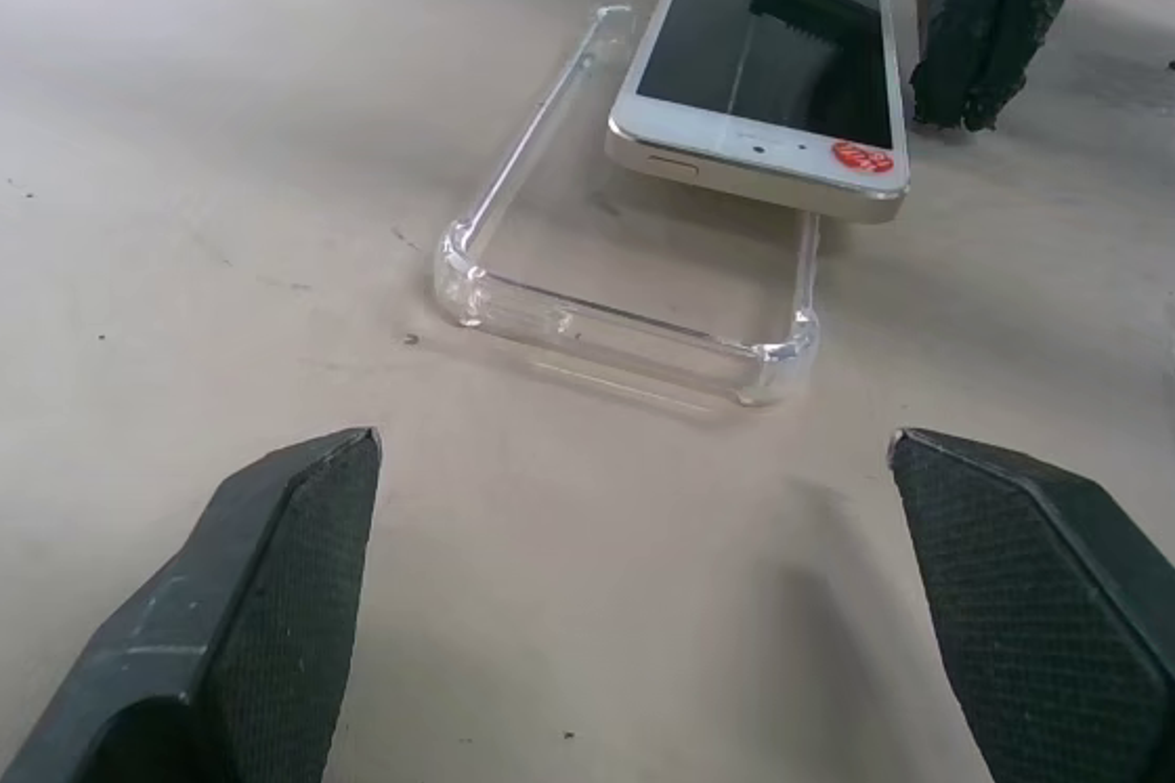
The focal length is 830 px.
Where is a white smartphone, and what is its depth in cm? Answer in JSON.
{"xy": [760, 89], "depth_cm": 16.3}
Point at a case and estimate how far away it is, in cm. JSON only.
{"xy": [664, 282], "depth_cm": 14.5}
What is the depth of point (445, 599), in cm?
10.1
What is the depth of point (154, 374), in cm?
11.9
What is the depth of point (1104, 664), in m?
0.06
